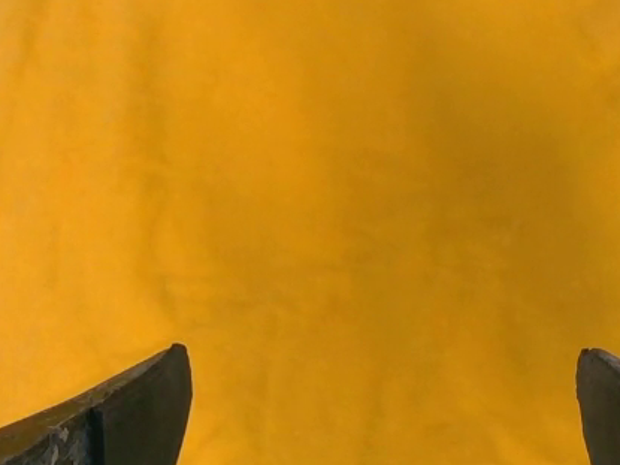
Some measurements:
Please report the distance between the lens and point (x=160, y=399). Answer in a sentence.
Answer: From the viewpoint of this photo, point (x=160, y=399) is 0.131 m away.
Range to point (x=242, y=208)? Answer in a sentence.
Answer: Relative to the camera, point (x=242, y=208) sits at a depth of 0.244 m.
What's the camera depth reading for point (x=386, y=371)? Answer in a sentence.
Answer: In camera coordinates, point (x=386, y=371) has a depth of 0.228 m.
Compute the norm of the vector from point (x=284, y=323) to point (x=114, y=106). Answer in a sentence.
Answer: The vector from point (x=284, y=323) to point (x=114, y=106) has a length of 0.106 m.
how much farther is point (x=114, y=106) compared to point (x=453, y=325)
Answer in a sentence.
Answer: How much farther point (x=114, y=106) is than point (x=453, y=325) from the camera: 0.047 m.
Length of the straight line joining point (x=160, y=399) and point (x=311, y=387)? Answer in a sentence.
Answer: The straight-line distance between point (x=160, y=399) and point (x=311, y=387) is 0.116 m.
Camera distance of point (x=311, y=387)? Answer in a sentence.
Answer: Looking through the camera, point (x=311, y=387) is about 0.241 m away.
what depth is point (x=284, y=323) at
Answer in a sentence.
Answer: Point (x=284, y=323) has a depth from the camera of 0.243 m.
